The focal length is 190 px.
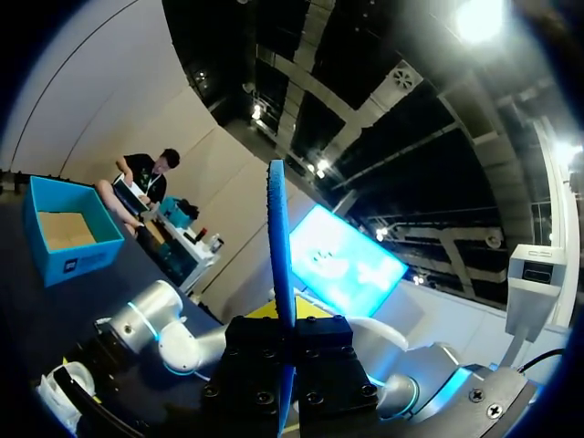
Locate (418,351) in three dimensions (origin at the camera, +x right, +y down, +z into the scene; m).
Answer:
(0.344, 0.344, 0.346)

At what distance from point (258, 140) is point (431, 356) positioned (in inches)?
298.05

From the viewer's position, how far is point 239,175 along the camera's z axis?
2.289 metres

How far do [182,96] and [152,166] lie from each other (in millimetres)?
1060

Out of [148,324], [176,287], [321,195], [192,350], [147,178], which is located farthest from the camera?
[321,195]

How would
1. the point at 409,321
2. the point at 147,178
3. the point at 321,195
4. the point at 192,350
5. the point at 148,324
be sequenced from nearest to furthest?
1. the point at 148,324
2. the point at 192,350
3. the point at 147,178
4. the point at 409,321
5. the point at 321,195

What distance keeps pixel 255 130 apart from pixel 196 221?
5.898 meters

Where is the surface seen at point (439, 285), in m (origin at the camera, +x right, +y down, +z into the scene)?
(5.879, 2.425, 5.657)

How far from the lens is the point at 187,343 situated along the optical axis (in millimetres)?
311

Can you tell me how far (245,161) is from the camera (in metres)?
2.329

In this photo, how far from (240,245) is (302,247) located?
77.0 centimetres

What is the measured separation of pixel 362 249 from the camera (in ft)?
4.927

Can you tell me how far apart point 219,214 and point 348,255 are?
59.68 inches

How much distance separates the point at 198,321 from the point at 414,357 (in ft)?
2.825

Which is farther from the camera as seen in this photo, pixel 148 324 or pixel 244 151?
pixel 244 151

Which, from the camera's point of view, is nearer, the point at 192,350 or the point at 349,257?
the point at 192,350

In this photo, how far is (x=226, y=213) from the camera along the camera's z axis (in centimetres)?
219.1

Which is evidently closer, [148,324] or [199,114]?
[148,324]

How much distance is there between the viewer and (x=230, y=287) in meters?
2.024

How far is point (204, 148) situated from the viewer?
2.341 metres

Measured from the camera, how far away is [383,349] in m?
0.216

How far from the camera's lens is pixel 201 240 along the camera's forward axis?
6.180 ft

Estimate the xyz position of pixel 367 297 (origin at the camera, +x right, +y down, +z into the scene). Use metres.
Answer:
(0.591, 0.571, 1.325)
